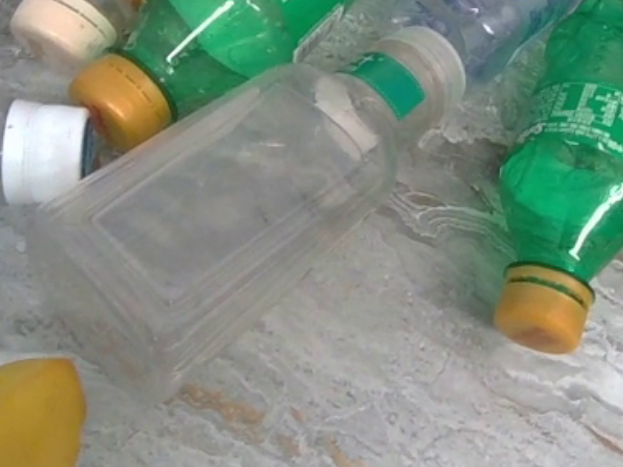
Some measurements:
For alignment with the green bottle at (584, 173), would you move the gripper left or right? right
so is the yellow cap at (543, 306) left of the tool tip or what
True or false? False
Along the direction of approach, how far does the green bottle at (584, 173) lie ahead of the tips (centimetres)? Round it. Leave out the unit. 13
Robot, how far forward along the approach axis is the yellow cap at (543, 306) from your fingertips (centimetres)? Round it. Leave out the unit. 10
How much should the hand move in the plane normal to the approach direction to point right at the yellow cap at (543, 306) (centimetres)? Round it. 5 right / 7 down
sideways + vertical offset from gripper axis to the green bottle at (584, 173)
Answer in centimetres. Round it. 6 right / 3 down
